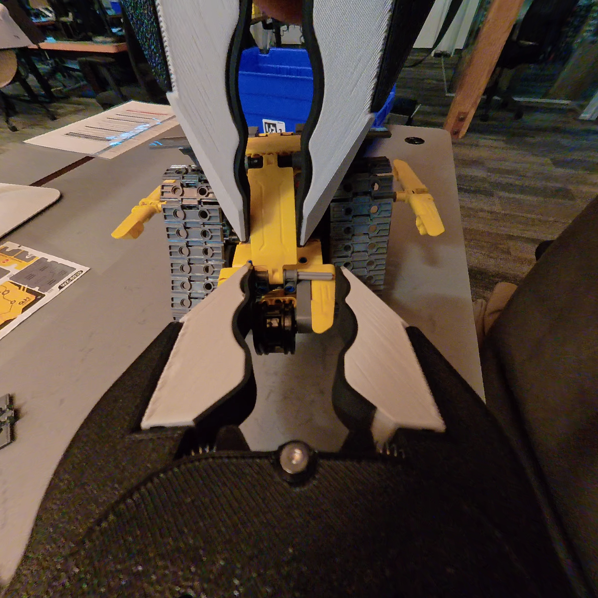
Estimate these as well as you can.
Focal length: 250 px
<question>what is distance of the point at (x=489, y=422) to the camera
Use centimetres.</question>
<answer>About 6.3 centimetres</answer>
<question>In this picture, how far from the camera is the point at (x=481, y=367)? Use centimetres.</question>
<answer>About 20.6 centimetres</answer>
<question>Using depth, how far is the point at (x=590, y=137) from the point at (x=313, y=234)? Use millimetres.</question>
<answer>About 3779 millimetres</answer>
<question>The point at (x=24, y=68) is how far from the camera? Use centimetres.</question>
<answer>About 314.5 centimetres</answer>
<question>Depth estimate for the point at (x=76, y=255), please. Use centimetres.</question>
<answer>About 27.3 centimetres</answer>
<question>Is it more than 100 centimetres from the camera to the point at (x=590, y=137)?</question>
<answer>Yes</answer>
